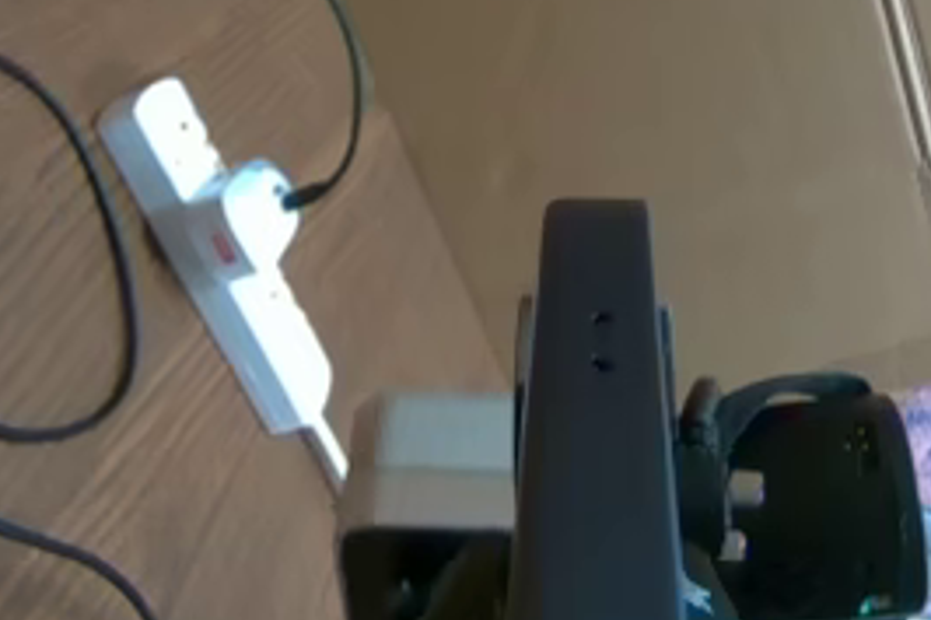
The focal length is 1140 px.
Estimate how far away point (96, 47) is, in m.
0.593
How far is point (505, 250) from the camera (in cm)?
104.9
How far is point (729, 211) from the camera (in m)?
1.023
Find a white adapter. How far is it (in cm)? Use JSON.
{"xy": [222, 222], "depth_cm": 57.7}
